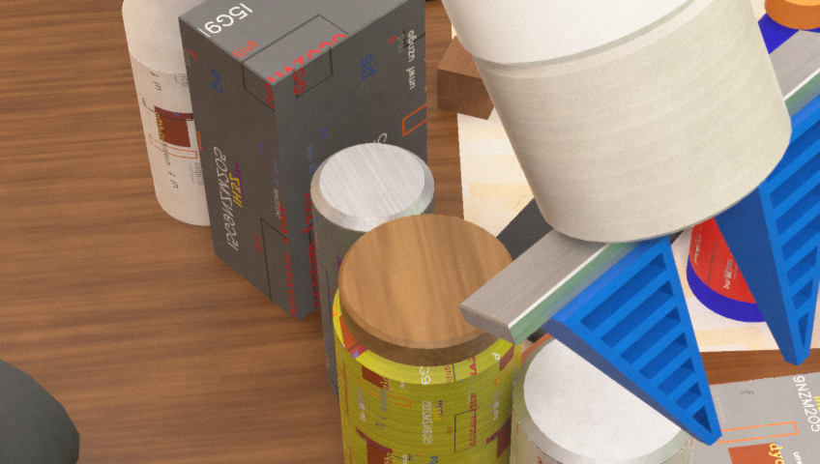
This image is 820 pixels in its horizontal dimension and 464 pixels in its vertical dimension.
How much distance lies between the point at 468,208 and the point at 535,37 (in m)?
0.537

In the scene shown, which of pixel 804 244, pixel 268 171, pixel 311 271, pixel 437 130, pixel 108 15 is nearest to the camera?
pixel 804 244

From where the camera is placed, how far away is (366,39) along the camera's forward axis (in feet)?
2.442

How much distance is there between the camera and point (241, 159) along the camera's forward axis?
0.776 m

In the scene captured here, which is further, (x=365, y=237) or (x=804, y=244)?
(x=365, y=237)

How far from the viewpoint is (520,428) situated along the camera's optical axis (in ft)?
2.149

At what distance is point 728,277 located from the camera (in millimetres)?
806

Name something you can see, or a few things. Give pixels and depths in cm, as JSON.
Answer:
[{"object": "block", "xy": [461, 84], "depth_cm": 91.5}, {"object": "box", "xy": [293, 117], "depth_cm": 73.6}]

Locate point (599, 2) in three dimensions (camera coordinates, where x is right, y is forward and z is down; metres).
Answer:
(0.038, 0.338, -0.047)

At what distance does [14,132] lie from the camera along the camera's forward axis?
3.043 feet

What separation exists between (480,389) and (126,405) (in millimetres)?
218

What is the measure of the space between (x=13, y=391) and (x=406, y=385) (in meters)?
0.150

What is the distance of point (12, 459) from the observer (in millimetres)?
620

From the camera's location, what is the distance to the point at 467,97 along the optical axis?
0.920 metres

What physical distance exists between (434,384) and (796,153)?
0.871ft

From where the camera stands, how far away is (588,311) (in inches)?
14.69

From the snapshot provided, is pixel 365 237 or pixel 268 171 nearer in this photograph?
pixel 365 237

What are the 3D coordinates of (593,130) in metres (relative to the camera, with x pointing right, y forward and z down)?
(0.039, 0.356, -0.022)
